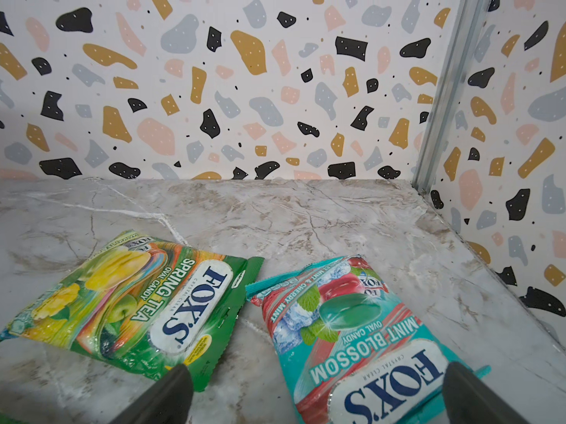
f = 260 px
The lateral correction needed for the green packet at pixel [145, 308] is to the left.
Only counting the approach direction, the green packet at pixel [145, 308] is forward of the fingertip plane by 10 cm.
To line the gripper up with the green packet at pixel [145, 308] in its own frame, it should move 14 cm to the left and 6 cm down.
